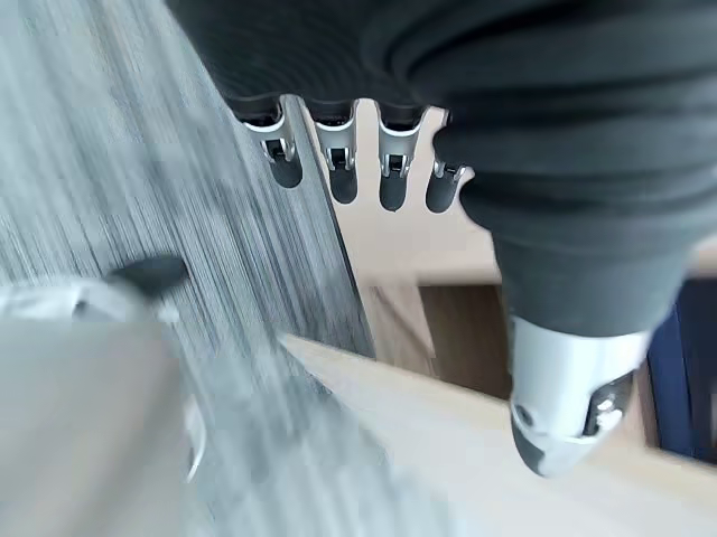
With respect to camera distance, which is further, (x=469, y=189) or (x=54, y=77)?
(x=54, y=77)

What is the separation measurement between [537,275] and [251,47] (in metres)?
0.07

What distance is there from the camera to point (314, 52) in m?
0.07

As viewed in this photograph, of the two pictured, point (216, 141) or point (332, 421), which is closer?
point (216, 141)

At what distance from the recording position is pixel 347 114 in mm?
135

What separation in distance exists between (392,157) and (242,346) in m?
0.54

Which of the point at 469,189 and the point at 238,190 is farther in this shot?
the point at 238,190

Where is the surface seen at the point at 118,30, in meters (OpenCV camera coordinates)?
(-0.370, -0.384, 0.522)

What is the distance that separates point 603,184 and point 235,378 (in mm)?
644

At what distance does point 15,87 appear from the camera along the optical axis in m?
0.46

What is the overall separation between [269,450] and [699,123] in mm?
715

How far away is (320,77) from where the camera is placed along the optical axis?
2.90 inches

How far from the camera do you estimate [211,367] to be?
1.940 ft

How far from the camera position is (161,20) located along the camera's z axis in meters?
0.55

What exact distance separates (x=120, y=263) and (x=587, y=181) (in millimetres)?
621

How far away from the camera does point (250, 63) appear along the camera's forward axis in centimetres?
7.5

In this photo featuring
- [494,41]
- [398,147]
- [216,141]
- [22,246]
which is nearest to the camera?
[494,41]

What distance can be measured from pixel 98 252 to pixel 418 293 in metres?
0.54

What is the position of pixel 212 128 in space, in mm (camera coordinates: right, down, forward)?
(-259, -269, 593)

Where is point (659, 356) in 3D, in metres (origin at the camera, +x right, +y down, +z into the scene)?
(0.343, 0.081, 0.411)

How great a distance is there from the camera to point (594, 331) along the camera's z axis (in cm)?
6.6

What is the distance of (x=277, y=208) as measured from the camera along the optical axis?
0.65m

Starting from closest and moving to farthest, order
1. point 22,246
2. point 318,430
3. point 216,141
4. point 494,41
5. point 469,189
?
point 494,41 → point 469,189 → point 22,246 → point 216,141 → point 318,430
